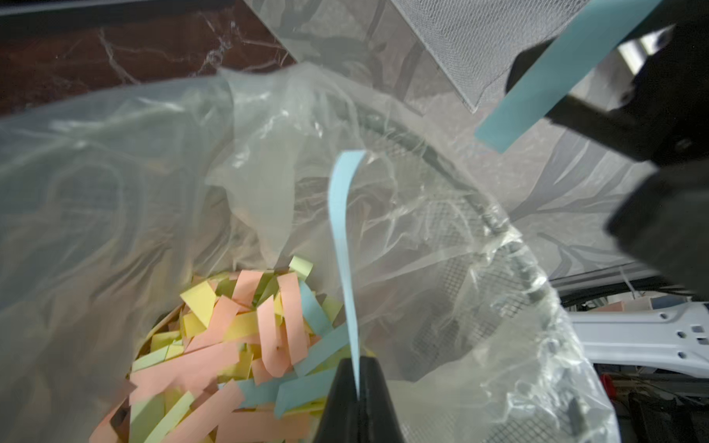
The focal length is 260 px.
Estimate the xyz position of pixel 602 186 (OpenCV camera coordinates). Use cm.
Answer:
(44.4, -5.8, 46.1)

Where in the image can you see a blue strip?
(339, 232)

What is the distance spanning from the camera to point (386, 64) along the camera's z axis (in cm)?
51.7

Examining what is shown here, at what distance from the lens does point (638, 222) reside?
0.048m

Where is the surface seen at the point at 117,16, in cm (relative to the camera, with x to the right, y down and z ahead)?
(-14.8, -12.0, 16.7)

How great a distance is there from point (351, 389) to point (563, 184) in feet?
1.921

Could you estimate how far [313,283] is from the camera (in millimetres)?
273

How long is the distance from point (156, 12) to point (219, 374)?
0.855 ft

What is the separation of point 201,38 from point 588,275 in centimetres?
84.8

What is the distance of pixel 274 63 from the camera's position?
1.591ft

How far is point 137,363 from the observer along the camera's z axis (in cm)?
20.1

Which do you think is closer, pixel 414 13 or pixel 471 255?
pixel 471 255

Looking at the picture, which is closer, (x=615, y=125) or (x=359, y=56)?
(x=615, y=125)

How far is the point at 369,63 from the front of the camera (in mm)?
530

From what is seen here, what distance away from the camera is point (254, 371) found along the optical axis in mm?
229

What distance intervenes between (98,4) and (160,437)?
0.851ft

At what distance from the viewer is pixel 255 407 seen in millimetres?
222

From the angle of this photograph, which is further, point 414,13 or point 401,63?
point 401,63
